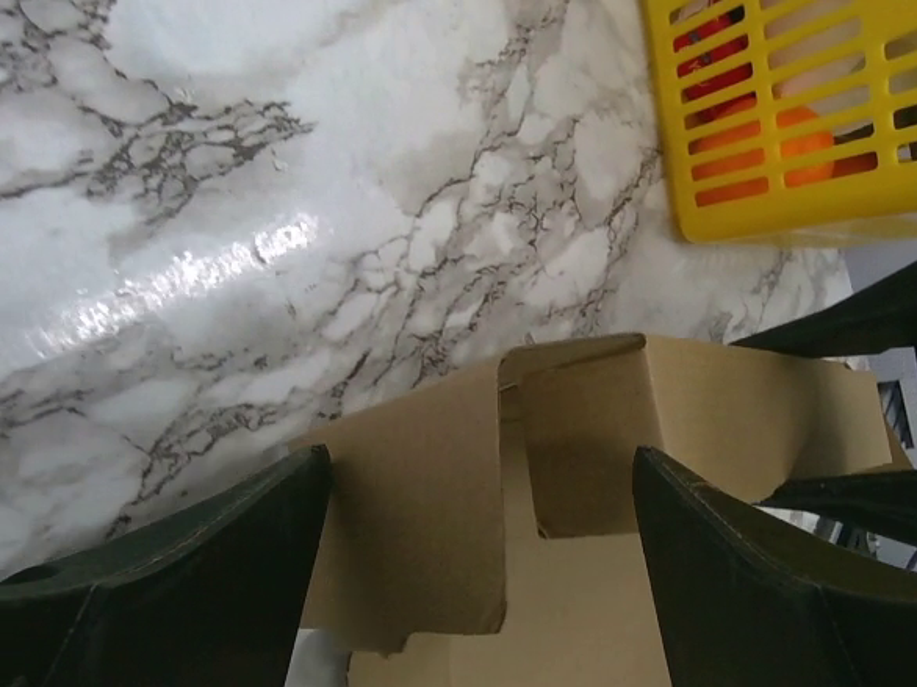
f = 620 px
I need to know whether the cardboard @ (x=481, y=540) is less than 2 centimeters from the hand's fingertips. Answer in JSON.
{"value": false}
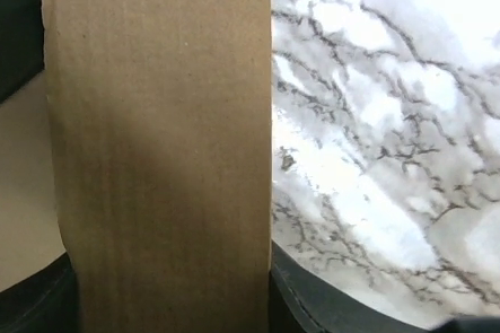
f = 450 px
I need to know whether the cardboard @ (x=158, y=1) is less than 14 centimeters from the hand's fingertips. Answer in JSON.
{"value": true}
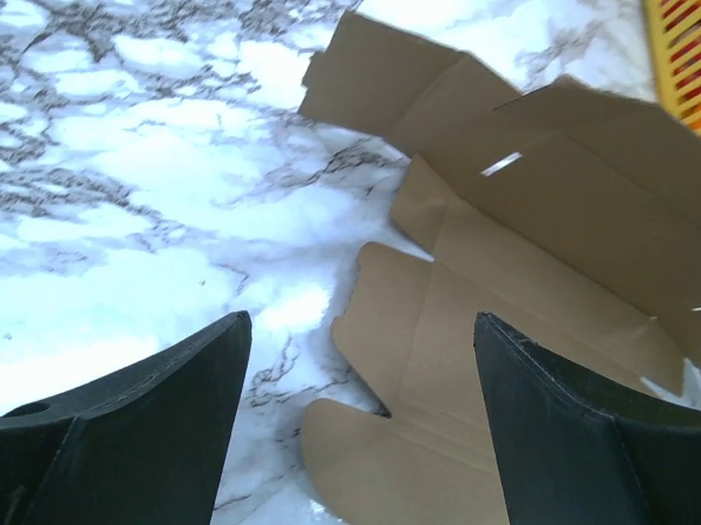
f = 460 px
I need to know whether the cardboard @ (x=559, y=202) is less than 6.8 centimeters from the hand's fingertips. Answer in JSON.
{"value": false}
